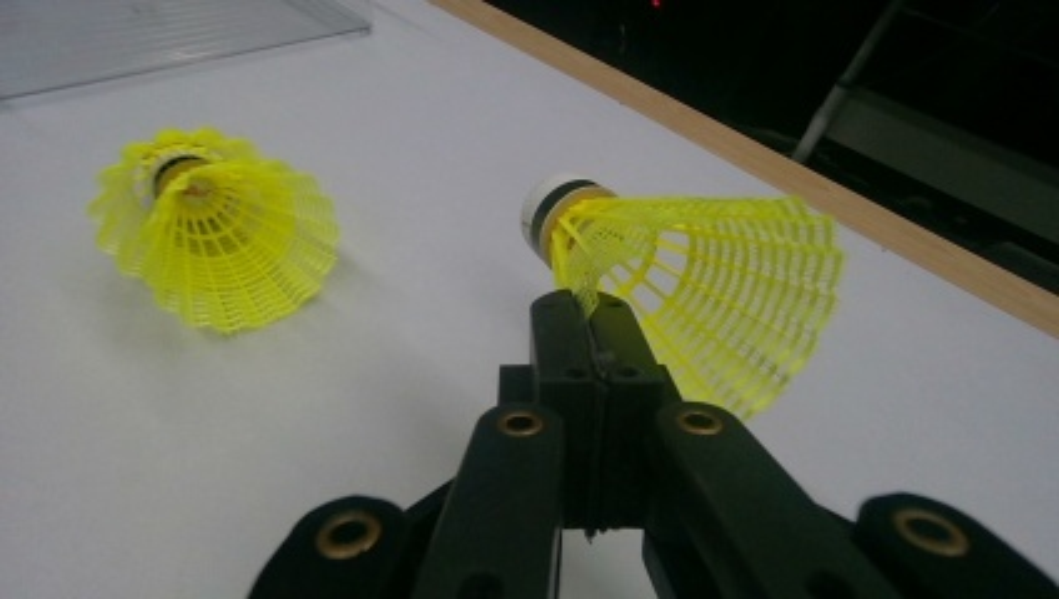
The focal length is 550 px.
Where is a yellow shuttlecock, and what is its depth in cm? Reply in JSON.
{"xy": [218, 228], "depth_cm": 21.9}
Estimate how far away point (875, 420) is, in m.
0.232
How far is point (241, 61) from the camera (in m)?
0.336
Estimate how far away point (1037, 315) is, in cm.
33.1
